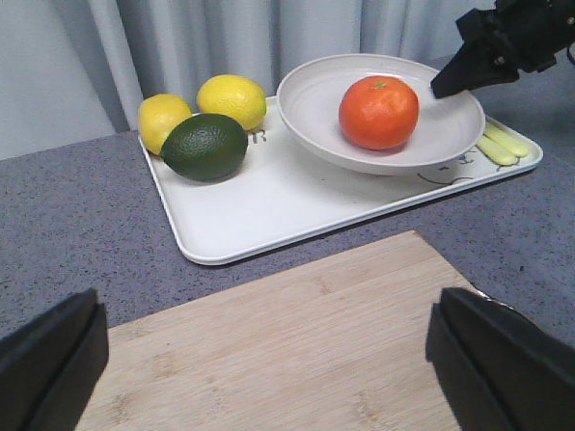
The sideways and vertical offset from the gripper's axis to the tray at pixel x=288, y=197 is 2.6cm to the right and 7.4cm down.
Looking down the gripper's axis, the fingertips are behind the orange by 33.9cm.
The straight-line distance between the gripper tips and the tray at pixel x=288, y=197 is 34.2cm.
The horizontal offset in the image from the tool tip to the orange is 10.6cm to the right.
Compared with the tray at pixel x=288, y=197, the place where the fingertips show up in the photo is lower.
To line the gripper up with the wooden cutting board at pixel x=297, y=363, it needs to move 2.2cm to the right.
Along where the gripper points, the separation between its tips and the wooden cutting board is 14.8cm.
